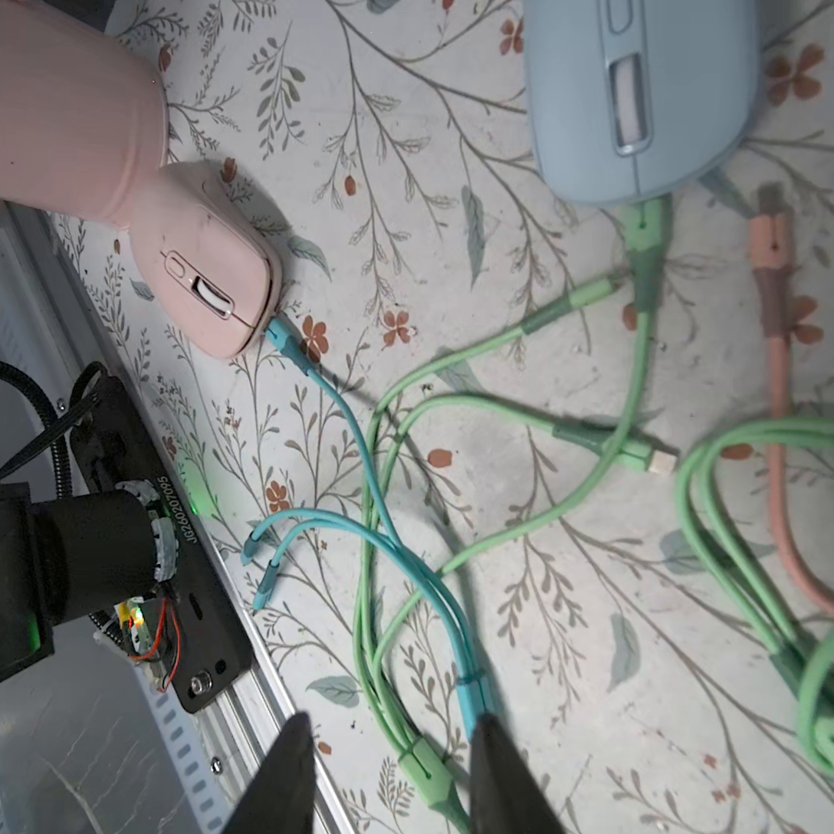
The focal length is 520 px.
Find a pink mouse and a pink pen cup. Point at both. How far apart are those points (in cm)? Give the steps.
Pink mouse: pixel (208, 263), depth ≈ 23.4 cm
Pink pen cup: pixel (24, 109), depth ≈ 23.5 cm
Difference across the image ≈ 10.7 cm
Depth difference = 23.5 - 23.4 = 0.1 cm
Distance = sqrt(difference across the image^2 + depth difference^2) = sqrt(10.7^2 + 0.1^2) = 10.7 cm
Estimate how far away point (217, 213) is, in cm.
23.6
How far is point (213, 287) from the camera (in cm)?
23.6
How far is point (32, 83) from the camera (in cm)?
23.3
